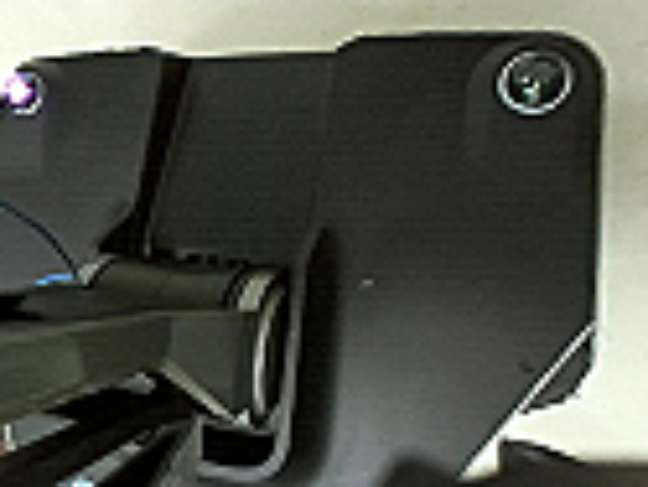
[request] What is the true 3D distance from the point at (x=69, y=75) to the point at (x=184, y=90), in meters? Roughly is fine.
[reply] 0.14
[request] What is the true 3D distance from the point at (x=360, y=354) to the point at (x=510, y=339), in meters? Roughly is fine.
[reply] 0.12
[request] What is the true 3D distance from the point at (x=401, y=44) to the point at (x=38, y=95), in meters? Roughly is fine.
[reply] 0.41
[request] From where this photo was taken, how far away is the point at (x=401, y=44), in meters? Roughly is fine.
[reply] 0.43
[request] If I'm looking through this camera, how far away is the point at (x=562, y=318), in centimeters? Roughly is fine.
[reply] 38
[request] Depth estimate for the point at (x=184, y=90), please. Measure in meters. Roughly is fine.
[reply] 0.52
